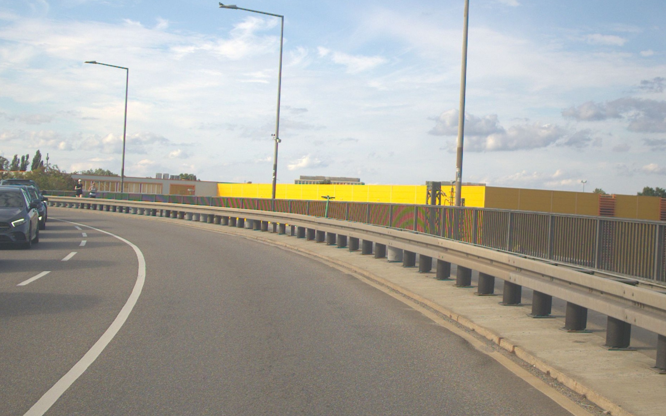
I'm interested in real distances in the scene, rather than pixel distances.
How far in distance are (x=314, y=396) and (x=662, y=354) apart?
11.7ft

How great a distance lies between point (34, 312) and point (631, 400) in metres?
8.21

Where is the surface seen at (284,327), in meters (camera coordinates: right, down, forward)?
(-0.52, 1.27, 13.11)

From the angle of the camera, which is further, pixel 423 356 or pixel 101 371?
pixel 423 356

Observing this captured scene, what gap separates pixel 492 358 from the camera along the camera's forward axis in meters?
11.0

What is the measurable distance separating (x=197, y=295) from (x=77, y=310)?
7.82 feet

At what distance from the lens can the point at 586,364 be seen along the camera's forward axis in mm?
10185

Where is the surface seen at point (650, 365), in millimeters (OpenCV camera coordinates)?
(2594, 1280, 10056)

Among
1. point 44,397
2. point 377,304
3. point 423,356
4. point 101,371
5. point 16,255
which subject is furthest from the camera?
point 16,255

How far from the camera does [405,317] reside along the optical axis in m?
14.3

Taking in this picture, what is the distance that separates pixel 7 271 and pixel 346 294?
22.5 ft

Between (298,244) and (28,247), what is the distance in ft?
21.1

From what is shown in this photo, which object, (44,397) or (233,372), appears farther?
(233,372)

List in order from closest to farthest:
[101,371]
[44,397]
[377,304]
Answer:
[44,397]
[101,371]
[377,304]

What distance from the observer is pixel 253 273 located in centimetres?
2074

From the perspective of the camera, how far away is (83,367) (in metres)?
10.1

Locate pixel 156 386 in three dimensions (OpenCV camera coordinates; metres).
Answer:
(-1.34, 1.34, 9.31)

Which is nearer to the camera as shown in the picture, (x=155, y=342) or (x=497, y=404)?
(x=497, y=404)

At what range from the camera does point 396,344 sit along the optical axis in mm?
12004

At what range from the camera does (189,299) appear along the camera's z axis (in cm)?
1631

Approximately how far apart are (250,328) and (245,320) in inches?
25.0

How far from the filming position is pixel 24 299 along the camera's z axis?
1601 cm

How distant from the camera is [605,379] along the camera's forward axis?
9.30 m
